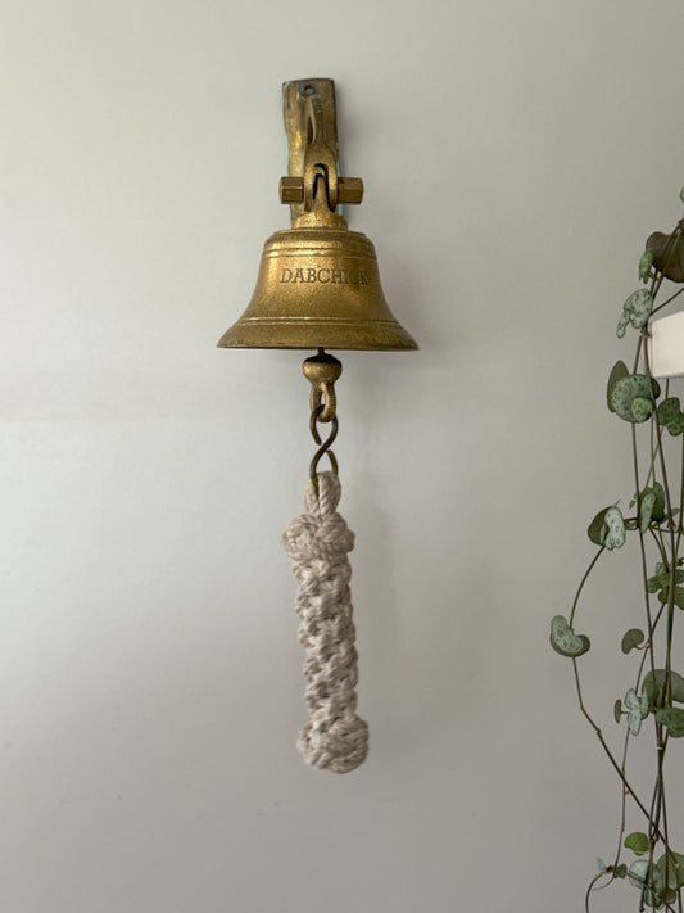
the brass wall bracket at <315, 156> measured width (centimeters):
2.8
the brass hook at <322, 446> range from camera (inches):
30.6
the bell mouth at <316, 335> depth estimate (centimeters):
71.4
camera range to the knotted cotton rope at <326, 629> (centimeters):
75.2
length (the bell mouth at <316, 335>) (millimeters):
103
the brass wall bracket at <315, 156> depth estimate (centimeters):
74.9
